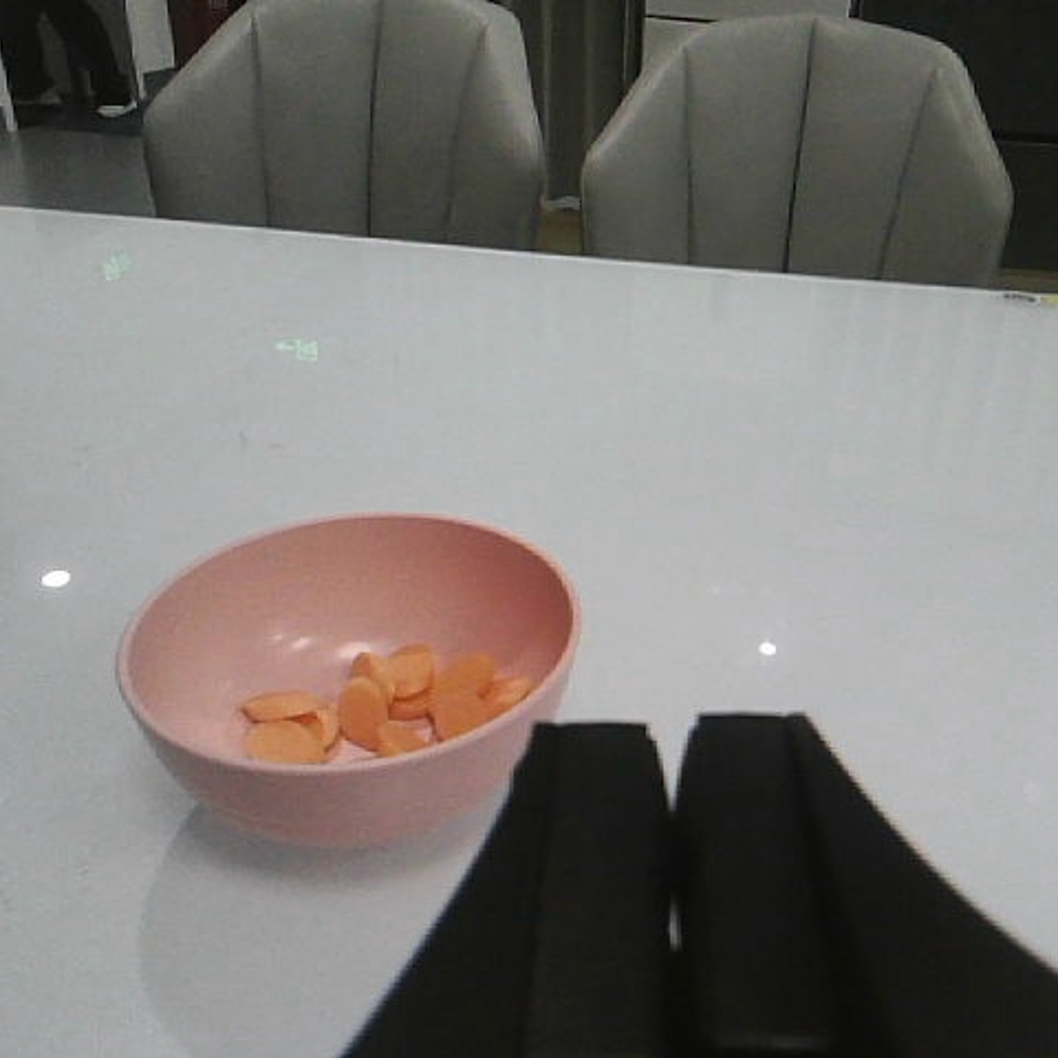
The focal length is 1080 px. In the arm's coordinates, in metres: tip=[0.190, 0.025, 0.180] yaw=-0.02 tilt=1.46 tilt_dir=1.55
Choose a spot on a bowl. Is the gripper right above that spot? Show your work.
Bowl: pixel (272, 611)
Going straight down, the gripper lands at: (674, 801)
Error right in the image ≈ -0.134 m
Error up in the image ≈ 0.227 m
Image right, in the arm's axes = (cos(yaw), sin(yaw)) = (cos(-0.02), sin(-0.02)) = (1.000, -0.020)
Image up, in the arm's axes = (-sin(yaw), cos(yaw)) = (0.020, 1.000)
Move = error right × image right + error up × image up = -0.134 × (1.000, -0.020) + 0.227 × (0.020, 1.000) = (-0.129, 0.230) m
Target = tip + move = (0.190, 0.025) + (-0.129, 0.230) = (0.061, 0.255) m
Length of the move = √((-0.129)² + 0.230²) = 0.264 m
Lined up (within 0.02 m)? 0.264 ≥ 0.02, so no
